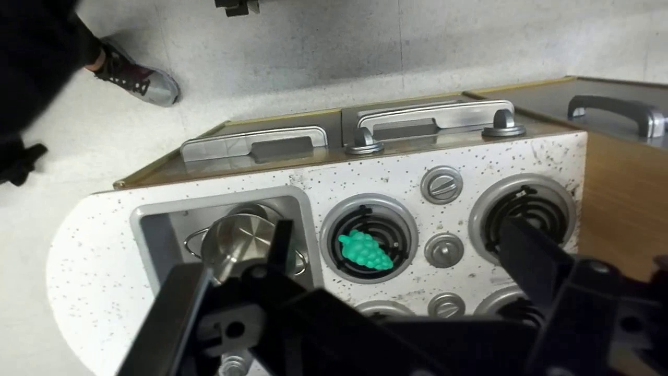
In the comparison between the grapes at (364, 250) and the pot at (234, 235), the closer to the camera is the grapes.
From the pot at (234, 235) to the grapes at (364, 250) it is 20 cm.
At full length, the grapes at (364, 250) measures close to 8 cm.
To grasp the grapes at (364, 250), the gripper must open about 4 cm.
